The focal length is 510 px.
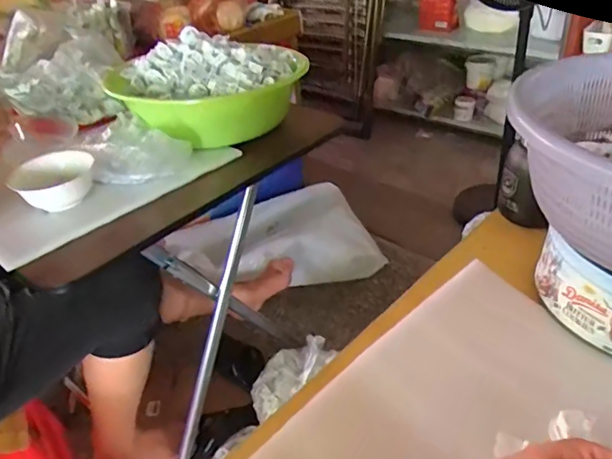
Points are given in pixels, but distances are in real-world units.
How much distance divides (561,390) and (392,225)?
1672 mm

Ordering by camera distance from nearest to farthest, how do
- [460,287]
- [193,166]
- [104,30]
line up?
1. [460,287]
2. [193,166]
3. [104,30]

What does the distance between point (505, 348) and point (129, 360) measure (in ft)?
2.258

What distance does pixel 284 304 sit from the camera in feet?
4.849

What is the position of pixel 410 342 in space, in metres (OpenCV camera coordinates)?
(0.080, 0.088, 0.394)

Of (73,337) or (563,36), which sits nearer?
(73,337)

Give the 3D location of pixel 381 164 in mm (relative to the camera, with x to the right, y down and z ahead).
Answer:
(311, -270, 2102)

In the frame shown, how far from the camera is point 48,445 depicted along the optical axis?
3.655 feet

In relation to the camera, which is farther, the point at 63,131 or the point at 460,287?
the point at 63,131

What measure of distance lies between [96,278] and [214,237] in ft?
2.188

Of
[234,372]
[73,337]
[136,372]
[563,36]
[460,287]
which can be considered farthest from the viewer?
[563,36]

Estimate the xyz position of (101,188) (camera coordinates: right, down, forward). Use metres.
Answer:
(-0.303, -0.061, 0.757)

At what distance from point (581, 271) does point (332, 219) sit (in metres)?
1.158

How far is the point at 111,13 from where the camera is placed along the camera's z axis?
121.6 cm

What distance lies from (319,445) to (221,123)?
570mm

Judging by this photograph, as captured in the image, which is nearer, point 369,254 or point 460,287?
point 460,287

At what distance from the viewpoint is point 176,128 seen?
31.20 inches

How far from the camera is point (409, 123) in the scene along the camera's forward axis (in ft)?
7.534

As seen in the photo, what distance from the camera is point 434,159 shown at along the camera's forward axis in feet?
6.779

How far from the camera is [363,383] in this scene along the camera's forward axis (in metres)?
0.382

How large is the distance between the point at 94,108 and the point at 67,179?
24.6 centimetres

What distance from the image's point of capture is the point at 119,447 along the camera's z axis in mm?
1012

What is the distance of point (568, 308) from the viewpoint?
441 millimetres
